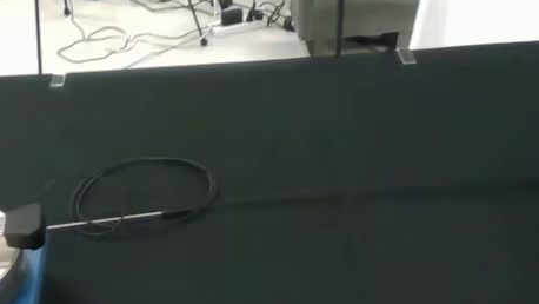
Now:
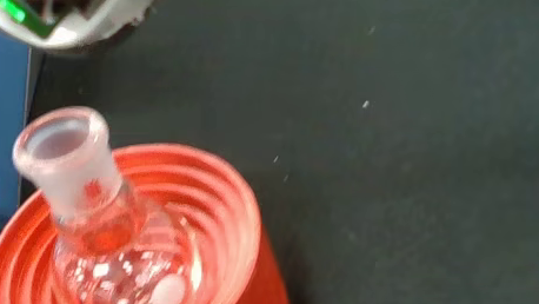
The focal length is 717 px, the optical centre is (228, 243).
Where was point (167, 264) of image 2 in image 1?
out of view
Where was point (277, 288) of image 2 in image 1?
out of view
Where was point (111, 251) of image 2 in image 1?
out of view
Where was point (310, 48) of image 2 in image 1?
out of view
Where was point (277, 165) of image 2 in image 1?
out of view
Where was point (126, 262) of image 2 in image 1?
out of view
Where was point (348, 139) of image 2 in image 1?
out of view
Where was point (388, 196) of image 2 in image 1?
out of view
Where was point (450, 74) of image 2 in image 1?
out of view
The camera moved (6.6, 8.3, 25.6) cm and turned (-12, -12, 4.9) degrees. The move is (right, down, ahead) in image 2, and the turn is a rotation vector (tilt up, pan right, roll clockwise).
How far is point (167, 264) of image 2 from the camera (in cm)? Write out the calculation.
Match in image 1: out of view, so can't triangulate
Depth ≈ 22.0 cm
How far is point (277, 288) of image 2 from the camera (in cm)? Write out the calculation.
Match in image 1: out of view, so can't triangulate
Depth ≈ 23.9 cm
